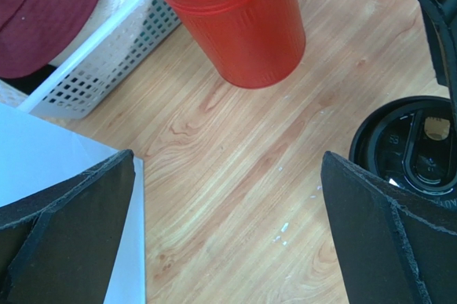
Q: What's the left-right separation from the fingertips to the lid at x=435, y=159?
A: 0.118 m right or so.
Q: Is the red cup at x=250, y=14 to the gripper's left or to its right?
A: The answer is right.
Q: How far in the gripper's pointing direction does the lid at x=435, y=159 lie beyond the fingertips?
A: Something like 0.024 m.
